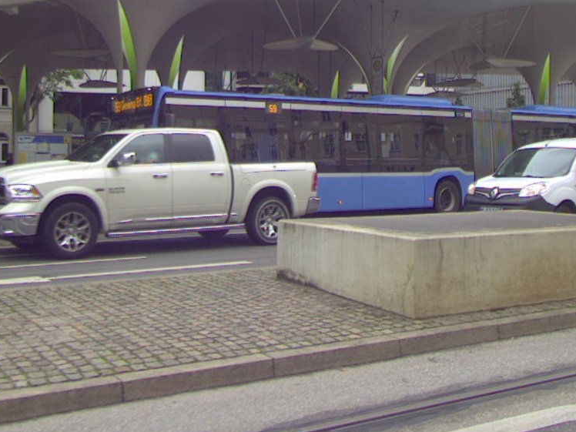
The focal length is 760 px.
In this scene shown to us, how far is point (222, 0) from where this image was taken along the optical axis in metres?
25.7

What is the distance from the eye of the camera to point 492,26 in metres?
33.0

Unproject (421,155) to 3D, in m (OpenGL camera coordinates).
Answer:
(3.39, 1.51, -19.81)

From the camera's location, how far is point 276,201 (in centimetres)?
1311

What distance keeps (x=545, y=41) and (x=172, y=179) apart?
88.8 ft

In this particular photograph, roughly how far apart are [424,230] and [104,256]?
5.30 metres

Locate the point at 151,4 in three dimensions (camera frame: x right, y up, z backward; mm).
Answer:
(-3825, 5673, -20537)

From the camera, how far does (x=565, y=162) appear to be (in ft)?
52.4

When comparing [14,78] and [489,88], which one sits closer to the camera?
[14,78]

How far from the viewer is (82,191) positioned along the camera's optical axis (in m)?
11.0

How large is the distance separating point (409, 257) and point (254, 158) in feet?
22.1

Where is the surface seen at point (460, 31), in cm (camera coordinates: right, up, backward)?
(727, 756, -3250)

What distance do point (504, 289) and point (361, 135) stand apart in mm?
13409

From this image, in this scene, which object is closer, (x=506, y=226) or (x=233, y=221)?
(x=506, y=226)

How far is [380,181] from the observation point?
18901 mm

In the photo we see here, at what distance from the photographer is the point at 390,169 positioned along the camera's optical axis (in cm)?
1915

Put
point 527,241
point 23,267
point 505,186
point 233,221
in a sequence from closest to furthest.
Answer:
point 527,241, point 23,267, point 233,221, point 505,186

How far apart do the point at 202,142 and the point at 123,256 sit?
303 centimetres

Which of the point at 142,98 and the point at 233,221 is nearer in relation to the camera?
the point at 233,221

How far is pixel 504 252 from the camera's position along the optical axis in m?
7.10

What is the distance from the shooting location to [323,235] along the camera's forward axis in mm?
7387

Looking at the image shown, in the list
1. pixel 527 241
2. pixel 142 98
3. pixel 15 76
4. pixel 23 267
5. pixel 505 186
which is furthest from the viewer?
pixel 15 76

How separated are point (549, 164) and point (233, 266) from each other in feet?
32.8
